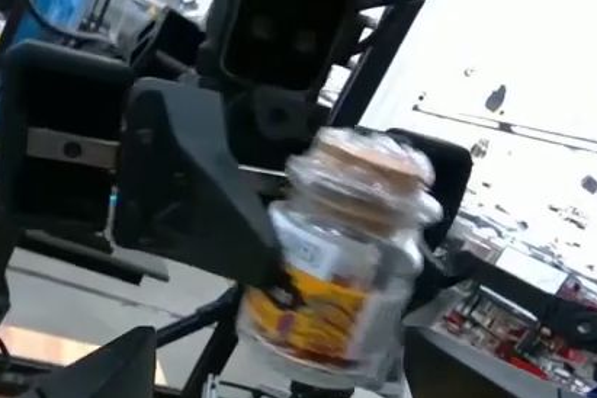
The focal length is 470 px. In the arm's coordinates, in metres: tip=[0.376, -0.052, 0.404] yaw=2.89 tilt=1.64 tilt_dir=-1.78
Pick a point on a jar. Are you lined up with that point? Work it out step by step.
Jar: at (344, 259)
Where the gripper would land if lowered vertically: (285, 345)
Offset right in the image ~ 0.003 m
Offset up in the image ~ 0.002 m
Image right, in the arm's axes = (cos(yaw), sin(yaw)) = (cos(2.89), sin(2.89)) = (-0.969, 0.249)
Image up, in the arm's axes = (-sin(yaw), cos(yaw)) = (-0.249, -0.969)
Move = offset right * image right + offset up * image up = 0.003 * (-0.969, 0.249) + 0.002 * (-0.249, -0.969) = (-0.003, -0.001) m
Target = tip + move = (0.376, -0.052) + (-0.003, -0.001) = (0.373, -0.053) m
Distance to move = sqrt((-0.003)**2 + (-0.001)**2) = 0.003 m
Lined up (within 0.02 m)? 0.003 < 0.02, so yes
